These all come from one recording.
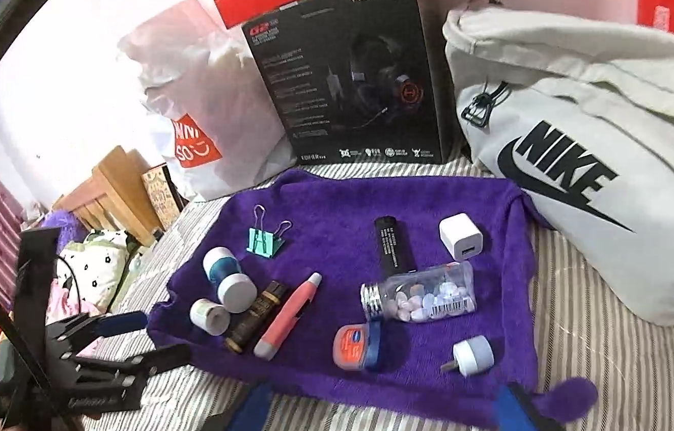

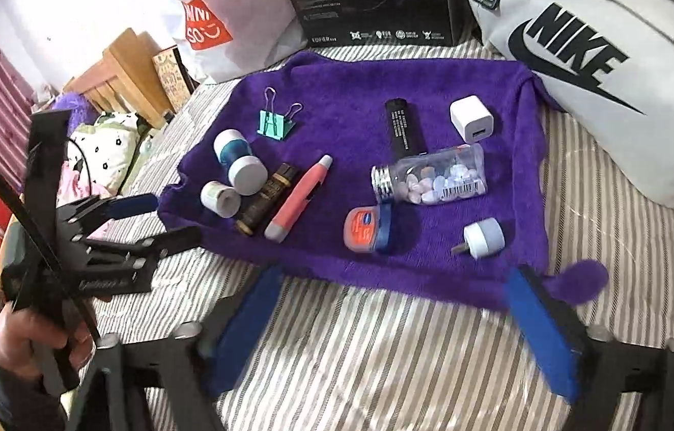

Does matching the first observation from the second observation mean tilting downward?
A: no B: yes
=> A
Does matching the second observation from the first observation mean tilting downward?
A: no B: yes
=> B
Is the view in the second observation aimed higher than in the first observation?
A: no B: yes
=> A
